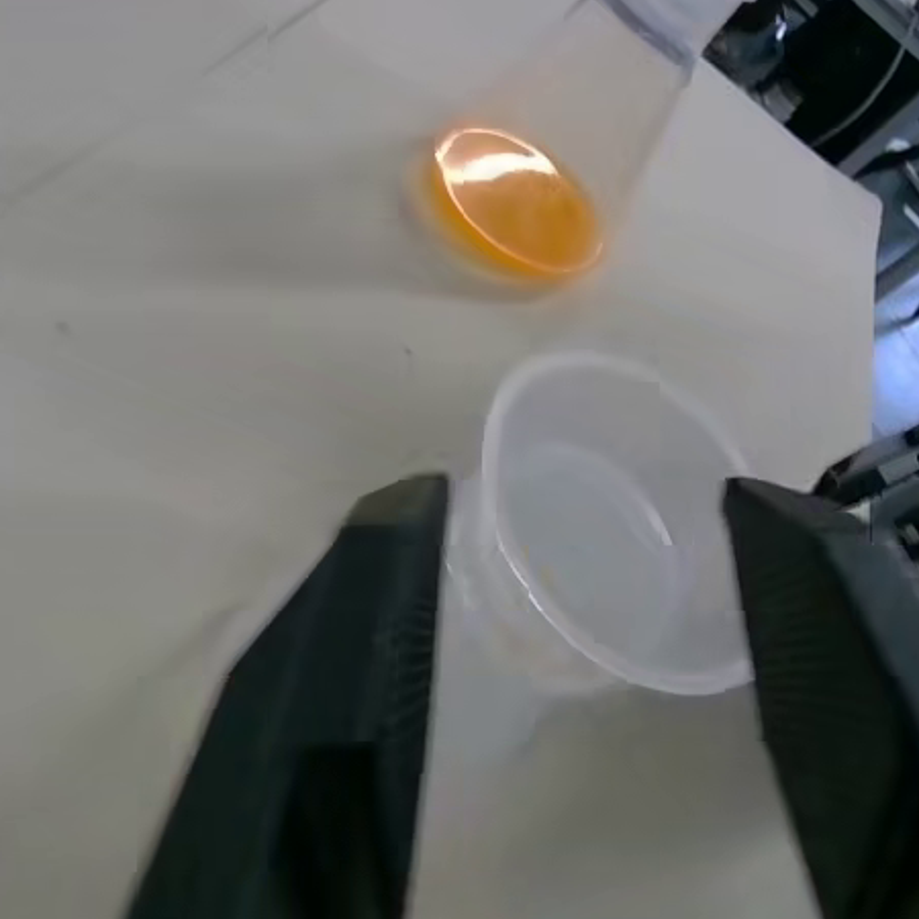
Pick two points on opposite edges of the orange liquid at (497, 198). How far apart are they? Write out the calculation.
Physical size ≈ 9.4 cm
Opposite edges: (428, 159), (596, 255)
Size in pixels = √((596 - 428)² + (255 - 159)²) = 193 px
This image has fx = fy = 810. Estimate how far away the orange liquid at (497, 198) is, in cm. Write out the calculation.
Depth = focal length · physical size / size in pixels = 810 · 9.4 / 193 = 39.5 cm
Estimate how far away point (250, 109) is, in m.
0.34
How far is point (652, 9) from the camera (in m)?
0.31
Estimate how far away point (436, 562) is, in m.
0.09
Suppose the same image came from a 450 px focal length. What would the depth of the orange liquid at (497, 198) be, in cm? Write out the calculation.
Depth = focal length · physical size / size in pixels = 450 · 9.4 / 193 = 21.9 cm
